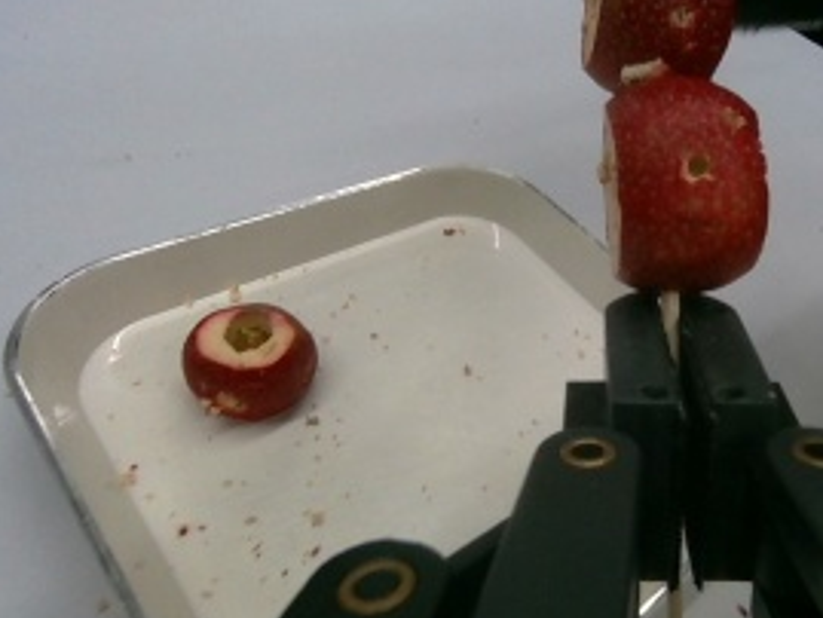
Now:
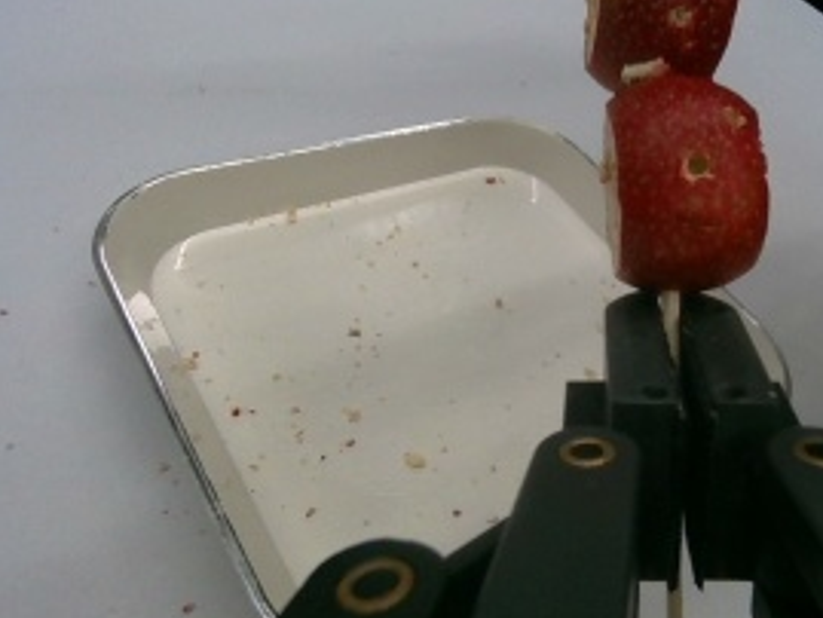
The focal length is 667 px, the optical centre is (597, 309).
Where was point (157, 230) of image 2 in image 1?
[82, 328]
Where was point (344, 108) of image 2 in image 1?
[287, 166]
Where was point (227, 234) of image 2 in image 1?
[164, 321]
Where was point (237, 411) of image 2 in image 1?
[184, 530]
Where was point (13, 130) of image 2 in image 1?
out of view
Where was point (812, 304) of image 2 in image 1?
[795, 334]
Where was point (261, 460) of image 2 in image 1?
[214, 584]
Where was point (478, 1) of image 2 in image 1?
[424, 37]
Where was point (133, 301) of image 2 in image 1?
[56, 414]
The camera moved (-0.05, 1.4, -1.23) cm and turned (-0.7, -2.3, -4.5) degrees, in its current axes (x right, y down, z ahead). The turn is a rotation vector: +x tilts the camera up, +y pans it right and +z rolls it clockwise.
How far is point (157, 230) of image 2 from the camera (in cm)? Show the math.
Match in image 1: (82, 328)
Lens distortion: small
With the camera's turn undone = (82, 328) rotated by (0.7, 2.3, 4.5) degrees = (124, 281)
Disparity in y = 281 - 230 = 51 px
Pixels from centre = 281 - 309 = -28 px
Depth = (focal length · move down - pixels from centre · move ahead) / disparity = (667 · 1.4 - (-28) · (-1.23)) / 51 = (933.8 - 34.44) / 51 = 899.36 / 51 = 17.6 cm
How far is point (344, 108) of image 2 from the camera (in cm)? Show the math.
Match in image 1: (287, 166)
Lens distortion: small
With the camera's turn undone = (287, 166) rotated by (0.7, 2.3, 4.5) degrees = (330, 137)
Disparity in y = 137 - 108 = 29 px
Pixels from centre = 137 - 309 = -172 px
Depth = (focal length · move down - pixels from centre · move ahead) / disparity = (667 · 1.4 - (-172) · (-1.23)) / 29 = (933.8 - 211.56) / 29 = 722.24 / 29 = 24.9 cm
